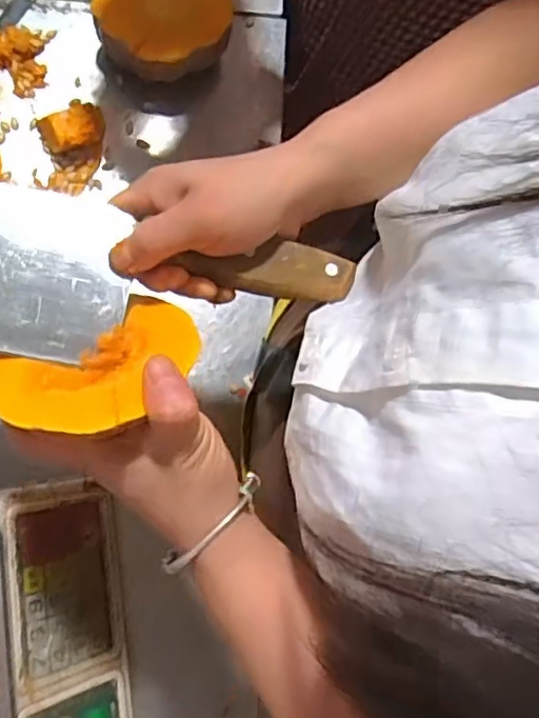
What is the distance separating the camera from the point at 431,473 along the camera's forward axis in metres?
0.227

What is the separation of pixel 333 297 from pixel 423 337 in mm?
128

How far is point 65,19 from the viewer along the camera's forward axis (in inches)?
23.35

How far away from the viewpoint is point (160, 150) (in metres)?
0.589

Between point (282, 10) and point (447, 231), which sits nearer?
point (447, 231)

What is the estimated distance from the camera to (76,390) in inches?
12.23

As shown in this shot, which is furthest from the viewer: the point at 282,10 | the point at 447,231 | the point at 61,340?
the point at 282,10

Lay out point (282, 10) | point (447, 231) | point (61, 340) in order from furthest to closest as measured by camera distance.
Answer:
point (282, 10) > point (61, 340) > point (447, 231)

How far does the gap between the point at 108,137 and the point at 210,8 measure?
150mm

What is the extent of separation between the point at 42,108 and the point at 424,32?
0.349m

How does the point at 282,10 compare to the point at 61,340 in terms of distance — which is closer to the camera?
the point at 61,340

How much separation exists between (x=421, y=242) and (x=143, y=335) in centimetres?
15.4

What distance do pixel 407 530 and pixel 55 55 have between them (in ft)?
1.803

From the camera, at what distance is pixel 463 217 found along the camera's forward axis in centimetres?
23.5

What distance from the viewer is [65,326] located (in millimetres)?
335

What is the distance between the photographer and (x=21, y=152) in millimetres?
556

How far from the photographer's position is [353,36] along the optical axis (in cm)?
61.2

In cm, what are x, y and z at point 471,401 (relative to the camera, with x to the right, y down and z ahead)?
(6.0, 1.1, 22.7)

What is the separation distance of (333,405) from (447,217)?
0.096m

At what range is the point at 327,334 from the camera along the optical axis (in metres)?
0.330

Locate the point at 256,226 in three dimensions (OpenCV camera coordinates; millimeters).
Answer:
(-9, -70, 340)

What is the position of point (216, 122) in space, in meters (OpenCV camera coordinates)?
(-0.053, -0.227, 0.608)
